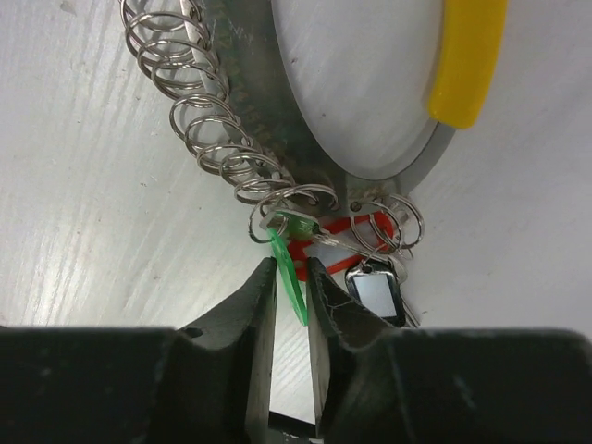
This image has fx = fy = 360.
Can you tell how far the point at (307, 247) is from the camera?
roughly 14.7 cm

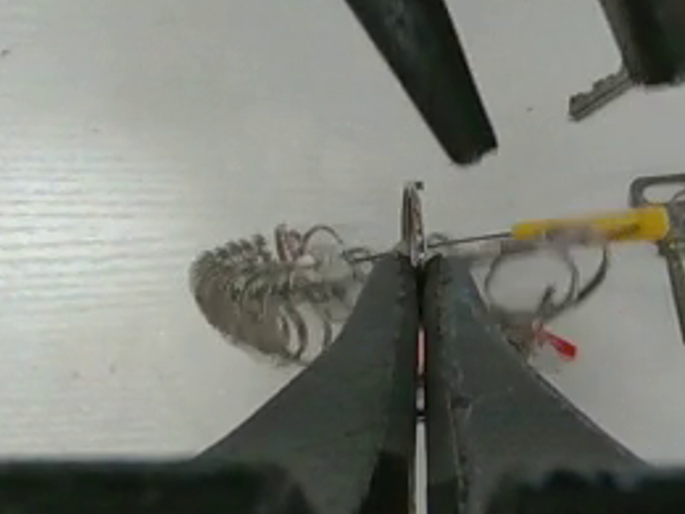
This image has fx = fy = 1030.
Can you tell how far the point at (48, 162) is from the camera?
roughly 30.4 cm

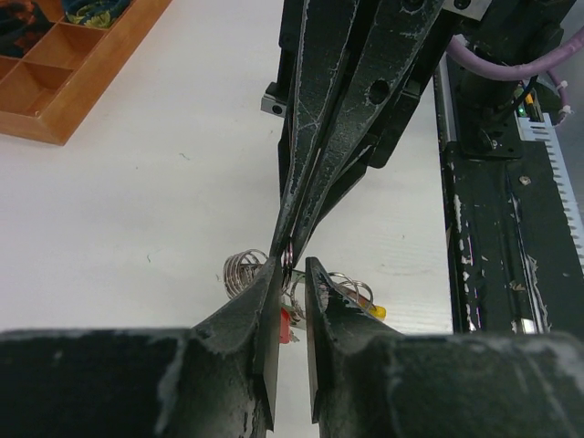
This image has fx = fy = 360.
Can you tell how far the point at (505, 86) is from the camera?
roughly 40.2 cm

